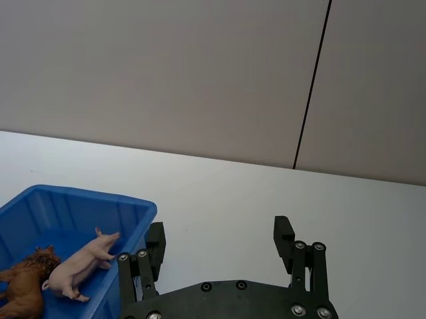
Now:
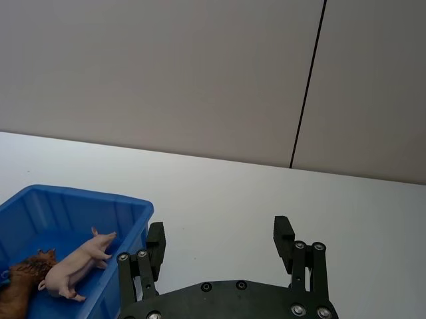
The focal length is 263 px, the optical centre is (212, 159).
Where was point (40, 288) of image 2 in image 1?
[43, 288]
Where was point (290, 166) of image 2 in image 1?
[293, 167]
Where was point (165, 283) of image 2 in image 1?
[165, 283]
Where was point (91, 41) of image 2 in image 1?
[94, 41]
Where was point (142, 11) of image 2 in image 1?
[144, 11]
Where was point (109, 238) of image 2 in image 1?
[113, 239]
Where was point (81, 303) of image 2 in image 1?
[85, 303]
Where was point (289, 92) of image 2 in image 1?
[292, 92]
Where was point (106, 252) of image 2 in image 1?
[109, 252]
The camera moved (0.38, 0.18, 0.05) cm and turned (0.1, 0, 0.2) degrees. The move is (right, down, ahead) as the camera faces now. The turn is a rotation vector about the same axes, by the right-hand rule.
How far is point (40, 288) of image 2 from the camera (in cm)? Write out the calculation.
In image 1: (43, 288)
Lens distortion: small
With the camera's turn undone = (43, 288) rotated by (-0.1, 0, -0.2) degrees = (43, 289)
Shift in x = 43 - 40 = 3 px, too small to triangulate
Depth by eye ≈ 27.6 cm
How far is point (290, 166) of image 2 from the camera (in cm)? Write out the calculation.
In image 1: (293, 167)
Lens distortion: small
With the camera's turn undone = (293, 167) rotated by (-0.1, 0, -0.2) degrees = (293, 167)
Shift in x = 293 - 290 = 3 px, too small to triangulate
Depth by eye ≈ 54.5 cm
